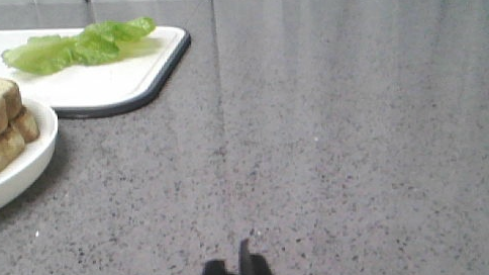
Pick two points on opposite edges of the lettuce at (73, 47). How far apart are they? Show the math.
Physical size ≈ 14.2 cm
Endpoints: (4, 61), (148, 34)
Apparent size = √((148 − 4)² + (61 − 34)²) = 147 px
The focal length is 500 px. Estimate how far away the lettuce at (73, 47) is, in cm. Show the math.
Distance = focal length × physical size ÷ apparent size = 500 × 14.2 ÷ 147 = 48.3 cm
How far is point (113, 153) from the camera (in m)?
0.336
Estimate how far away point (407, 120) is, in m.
0.352
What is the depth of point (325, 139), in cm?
33.6
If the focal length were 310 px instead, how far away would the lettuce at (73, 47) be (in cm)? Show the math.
Distance = focal length × physical size ÷ apparent size = 310 × 14.2 ÷ 147 = 29.9 cm
